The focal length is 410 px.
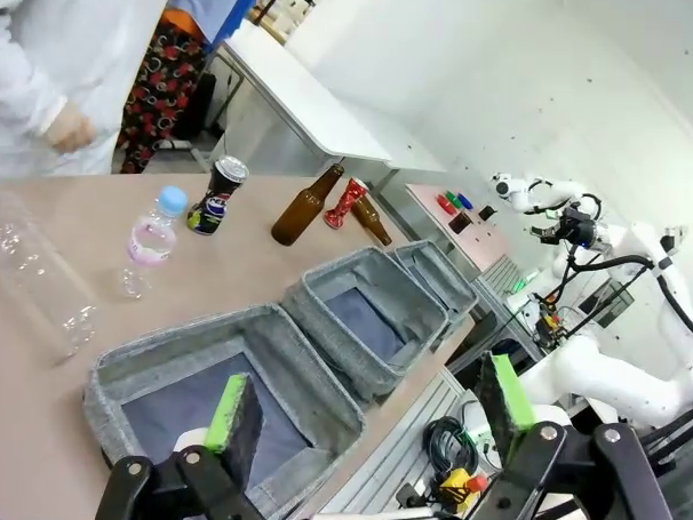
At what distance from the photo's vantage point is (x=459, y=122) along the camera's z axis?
3.458 metres

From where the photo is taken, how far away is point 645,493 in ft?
0.208

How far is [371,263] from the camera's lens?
0.854m

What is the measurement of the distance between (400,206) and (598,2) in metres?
2.456

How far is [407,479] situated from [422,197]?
1.614 m

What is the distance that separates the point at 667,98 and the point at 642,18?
0.902 meters

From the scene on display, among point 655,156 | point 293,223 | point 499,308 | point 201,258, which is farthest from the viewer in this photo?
point 655,156

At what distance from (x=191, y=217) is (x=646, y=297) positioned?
3.641 metres

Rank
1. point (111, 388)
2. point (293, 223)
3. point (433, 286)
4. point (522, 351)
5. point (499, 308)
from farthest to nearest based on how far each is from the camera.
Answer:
point (522, 351), point (499, 308), point (433, 286), point (293, 223), point (111, 388)

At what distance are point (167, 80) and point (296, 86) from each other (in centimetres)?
55.3

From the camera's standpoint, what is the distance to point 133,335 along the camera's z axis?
18.06 inches

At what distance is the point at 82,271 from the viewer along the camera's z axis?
46.0 cm

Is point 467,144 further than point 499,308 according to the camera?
Yes

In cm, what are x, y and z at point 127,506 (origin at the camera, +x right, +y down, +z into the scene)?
(-5.1, 5.6, 7.4)

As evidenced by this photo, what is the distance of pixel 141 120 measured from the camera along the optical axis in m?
1.477

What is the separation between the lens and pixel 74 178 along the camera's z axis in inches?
21.25

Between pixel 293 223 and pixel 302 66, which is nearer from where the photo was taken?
pixel 293 223

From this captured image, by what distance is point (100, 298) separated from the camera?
1.494 ft

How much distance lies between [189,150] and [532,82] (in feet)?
9.120

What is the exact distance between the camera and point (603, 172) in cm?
292.0

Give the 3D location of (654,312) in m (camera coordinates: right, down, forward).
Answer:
(2.669, 0.449, 2.876)

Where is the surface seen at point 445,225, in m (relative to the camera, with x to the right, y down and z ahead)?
(0.497, -0.173, 2.042)

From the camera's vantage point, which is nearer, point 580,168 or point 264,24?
point 264,24
